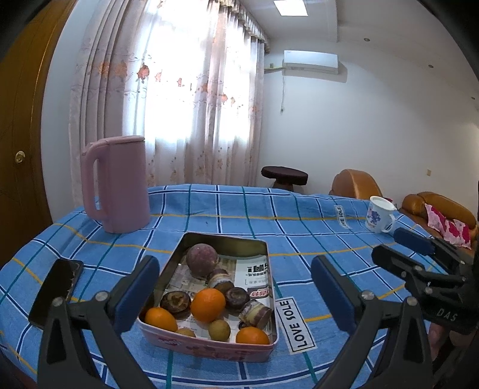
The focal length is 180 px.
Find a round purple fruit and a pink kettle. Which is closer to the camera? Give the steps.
Round purple fruit: at (202, 259), depth ~ 26.6 cm
Pink kettle: at (118, 185), depth ~ 33.7 cm
Compare the depths: 26.6 < 33.7
Closer to the camera: round purple fruit
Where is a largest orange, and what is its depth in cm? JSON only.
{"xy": [208, 305], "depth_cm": 18.7}
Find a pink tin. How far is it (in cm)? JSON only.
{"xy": [210, 347], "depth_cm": 13.9}
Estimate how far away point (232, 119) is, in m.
1.886
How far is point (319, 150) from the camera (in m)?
2.336
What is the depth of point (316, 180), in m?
2.467
